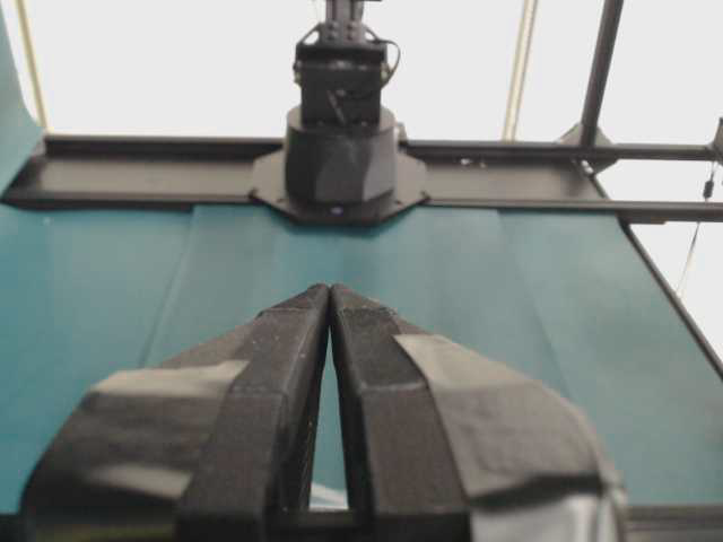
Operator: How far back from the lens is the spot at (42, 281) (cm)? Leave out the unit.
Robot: 68.8
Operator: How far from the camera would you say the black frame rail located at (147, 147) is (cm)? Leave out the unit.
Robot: 95.2
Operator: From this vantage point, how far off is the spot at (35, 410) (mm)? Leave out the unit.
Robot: 535
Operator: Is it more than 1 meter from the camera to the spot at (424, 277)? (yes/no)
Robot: no
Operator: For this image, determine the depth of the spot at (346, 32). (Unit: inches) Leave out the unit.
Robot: 27.2
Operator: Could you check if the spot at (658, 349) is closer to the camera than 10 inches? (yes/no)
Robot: no
